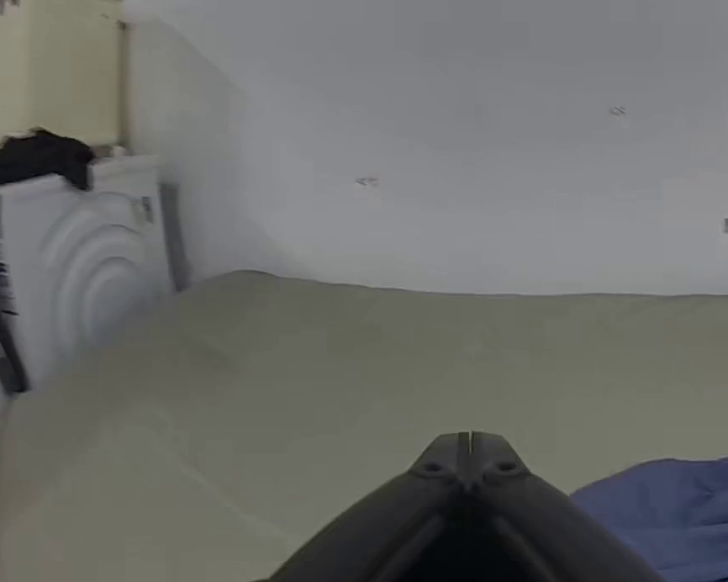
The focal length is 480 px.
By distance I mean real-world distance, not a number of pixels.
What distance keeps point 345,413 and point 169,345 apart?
1.388 ft

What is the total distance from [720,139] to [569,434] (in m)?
0.90

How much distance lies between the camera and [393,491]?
0.09 metres

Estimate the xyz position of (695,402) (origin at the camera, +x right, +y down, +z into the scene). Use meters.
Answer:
(0.493, 0.187, 0.596)

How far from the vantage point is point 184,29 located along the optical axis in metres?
1.23

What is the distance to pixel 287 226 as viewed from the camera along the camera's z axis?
4.340ft

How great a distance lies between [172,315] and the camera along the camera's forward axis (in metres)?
1.03

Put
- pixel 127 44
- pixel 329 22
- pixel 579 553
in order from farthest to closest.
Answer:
1. pixel 127 44
2. pixel 329 22
3. pixel 579 553

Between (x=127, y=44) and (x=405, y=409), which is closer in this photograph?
(x=405, y=409)

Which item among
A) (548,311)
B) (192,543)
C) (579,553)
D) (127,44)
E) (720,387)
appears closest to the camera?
(579,553)

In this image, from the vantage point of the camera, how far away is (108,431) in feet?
2.13

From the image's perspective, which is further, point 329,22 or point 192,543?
point 329,22

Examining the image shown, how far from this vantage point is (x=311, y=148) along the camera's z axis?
4.039 feet

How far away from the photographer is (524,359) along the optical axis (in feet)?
2.61

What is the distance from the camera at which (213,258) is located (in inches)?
56.49

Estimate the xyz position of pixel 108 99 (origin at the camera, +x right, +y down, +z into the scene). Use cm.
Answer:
(-78.2, -52.4, 122.7)

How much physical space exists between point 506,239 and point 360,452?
0.75m

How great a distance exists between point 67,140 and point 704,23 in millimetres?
1571

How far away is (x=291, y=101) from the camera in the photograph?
47.45 inches

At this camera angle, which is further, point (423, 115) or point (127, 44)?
point (127, 44)

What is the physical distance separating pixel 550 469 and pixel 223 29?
131.6cm

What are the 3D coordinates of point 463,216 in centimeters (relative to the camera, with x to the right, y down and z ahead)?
(24.9, -18.7, 117.3)

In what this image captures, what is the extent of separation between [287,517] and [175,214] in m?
1.16
